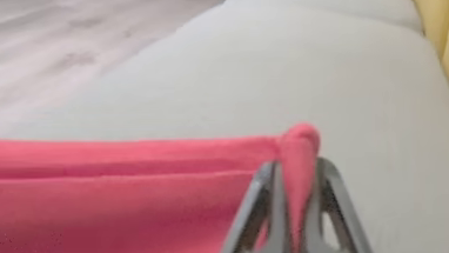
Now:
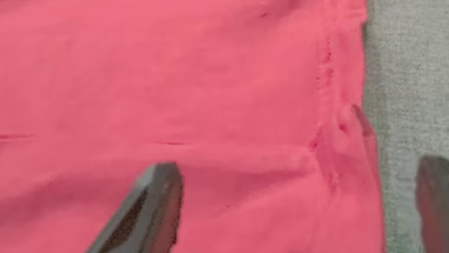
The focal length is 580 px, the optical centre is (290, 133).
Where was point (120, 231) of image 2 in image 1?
on the gripper
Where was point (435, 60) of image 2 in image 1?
out of view
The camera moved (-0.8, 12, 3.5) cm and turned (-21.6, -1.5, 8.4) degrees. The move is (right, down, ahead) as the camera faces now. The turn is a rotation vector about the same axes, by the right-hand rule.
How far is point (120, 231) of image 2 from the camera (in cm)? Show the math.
Match in image 1: it moves with the camera, so can't triangulate
Depth ≈ 8.9 cm
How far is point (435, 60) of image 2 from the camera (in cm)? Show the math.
Match in image 1: out of view, so can't triangulate
Depth ≈ 20.7 cm
